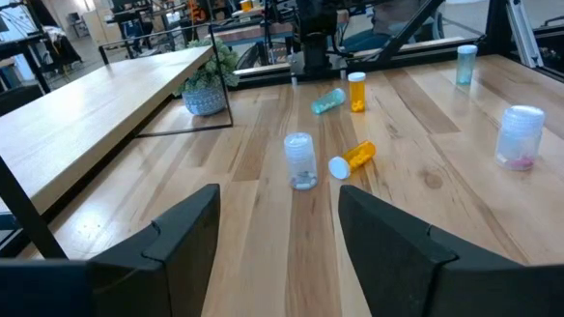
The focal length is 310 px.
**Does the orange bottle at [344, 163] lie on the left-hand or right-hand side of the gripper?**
right

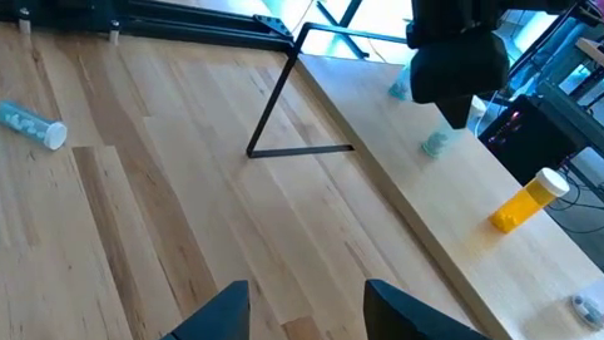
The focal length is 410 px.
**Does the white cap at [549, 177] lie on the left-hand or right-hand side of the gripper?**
right

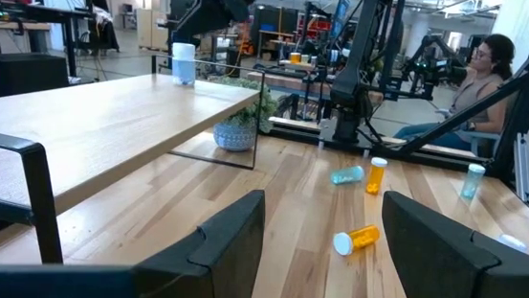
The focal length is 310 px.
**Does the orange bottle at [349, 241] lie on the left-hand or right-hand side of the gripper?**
right

